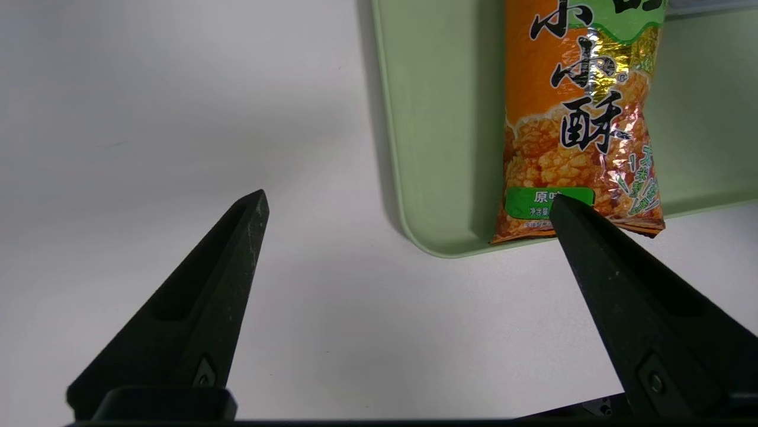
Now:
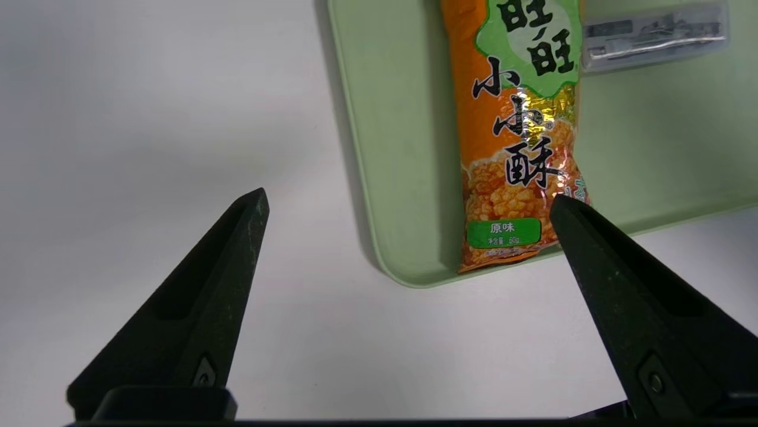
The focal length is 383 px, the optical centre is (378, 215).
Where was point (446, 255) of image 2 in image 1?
[479, 223]
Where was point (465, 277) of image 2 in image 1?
[498, 248]
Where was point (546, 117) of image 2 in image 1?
[619, 67]
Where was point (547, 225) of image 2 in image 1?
[601, 197]
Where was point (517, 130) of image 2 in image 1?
[581, 82]
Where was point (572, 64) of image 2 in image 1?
[660, 1]
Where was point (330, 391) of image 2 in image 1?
[342, 359]
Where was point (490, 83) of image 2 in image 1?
[554, 20]
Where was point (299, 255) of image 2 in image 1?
[315, 213]
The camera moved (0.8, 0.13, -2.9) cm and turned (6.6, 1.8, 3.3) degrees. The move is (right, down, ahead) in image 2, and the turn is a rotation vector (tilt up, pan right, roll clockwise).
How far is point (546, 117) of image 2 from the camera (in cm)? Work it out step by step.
Same point in image 1: (619, 67)
Lens distortion: small
With the camera's turn undone = (619, 67) rotated by (-6.6, -1.8, -3.3) degrees = (587, 106)
Shift in x = 587 - 546 = 41 px
Pixels from centre = 587 - 378 = 209 px
Depth = (focal length × move right - pixels from centre × move ahead) / shift = (383 × 0.8 - 209 × (-2.9)) / 41 = (306.4 - (-606.1)) / 41 = 912.5 / 41 = 22.3 cm
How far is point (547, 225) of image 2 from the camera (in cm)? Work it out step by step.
Same point in image 1: (601, 197)
Lens distortion: small
With the camera's turn undone = (601, 197) rotated by (-6.6, -1.8, -3.3) degrees = (585, 229)
Shift in x = 585 - 547 = 38 px
Pixels from centre = 585 - 378 = 207 px
Depth = (focal length × move right - pixels from centre × move ahead) / shift = (383 × 0.8 - 207 × (-2.9)) / 38 = (306.4 - (-600.3)) / 38 = 906.7 / 38 = 23.9 cm
